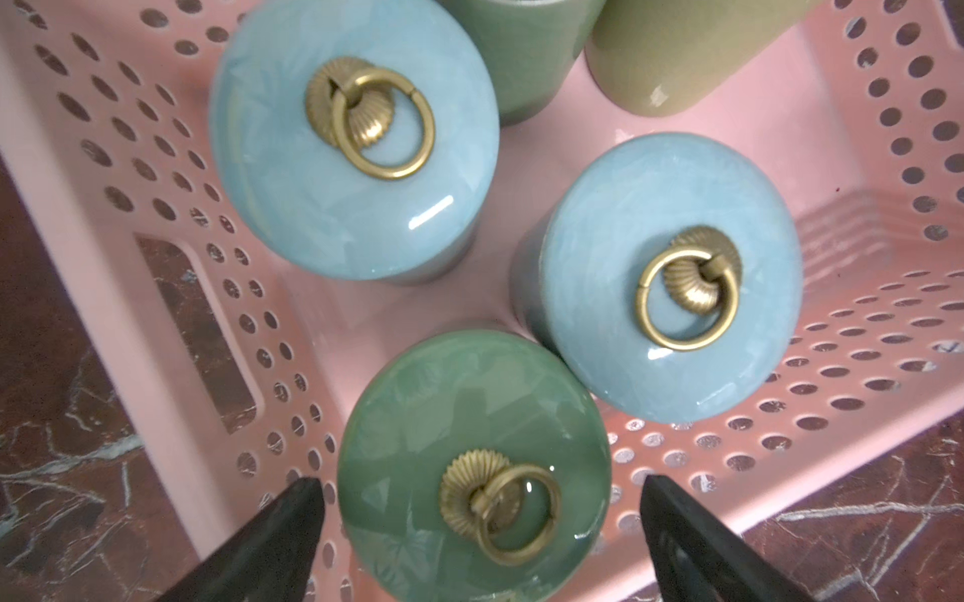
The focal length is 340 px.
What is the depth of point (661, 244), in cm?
8.8
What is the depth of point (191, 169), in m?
0.146
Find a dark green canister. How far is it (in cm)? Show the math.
Position in the image: (469, 416)
Endpoints: (337, 465), (611, 465)
Apparent size = 611 - 337 = 274 px
Real size ≈ 7.8 cm
Depth = focal length × real size / apparent size = 340 × 7.8 / 274 = 9.7 cm
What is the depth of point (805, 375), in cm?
14.3
